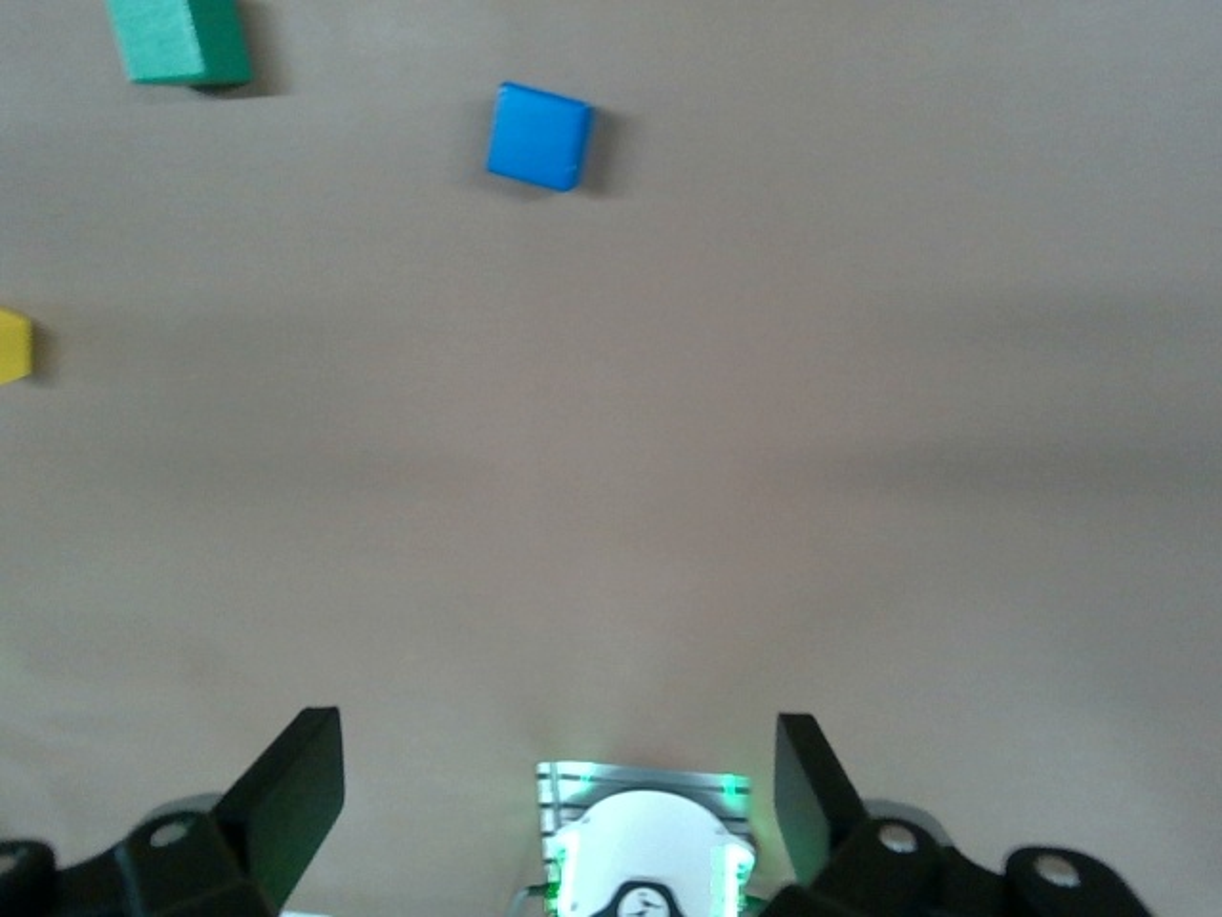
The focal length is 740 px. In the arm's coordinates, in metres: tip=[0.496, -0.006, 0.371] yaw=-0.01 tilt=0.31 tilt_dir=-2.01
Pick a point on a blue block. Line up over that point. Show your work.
Blue block: at (541, 128)
Going straight down, the gripper lands at: (665, 335)
Gap right in the image ≈ -0.068 m
Gap up in the image ≈ 0.131 m
Image right, in the arm's axes = (cos(yaw), sin(yaw)) = (cos(-0.01), sin(-0.01)) = (1.000, -0.010)
Image up, in the arm's axes = (-sin(yaw), cos(yaw)) = (0.010, 1.000)
Move = gap right * image right + gap up * image up = -0.068 * (1.000, -0.010) + 0.131 * (0.010, 1.000) = (-0.067, 0.132) m
New position = tip + move = (0.496, -0.006) + (-0.067, 0.132) = (0.429, 0.126) m
Distance to move = sqrt((-0.067)^2 + 0.132^2) = 0.148 m
Already lined up (within 0.02 m)? 0.148 >= 0.02, so no
